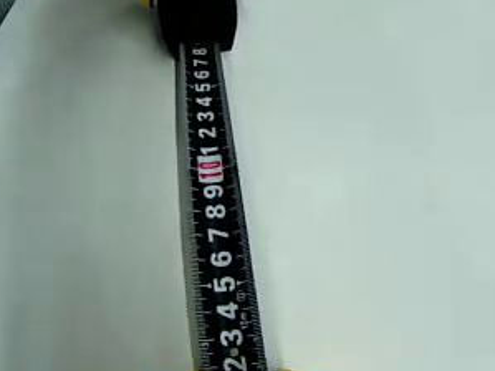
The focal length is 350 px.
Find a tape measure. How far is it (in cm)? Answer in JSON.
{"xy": [222, 289], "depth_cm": 12.7}
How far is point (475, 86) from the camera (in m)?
0.19
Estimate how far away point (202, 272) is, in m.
0.13
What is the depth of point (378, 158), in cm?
16.6
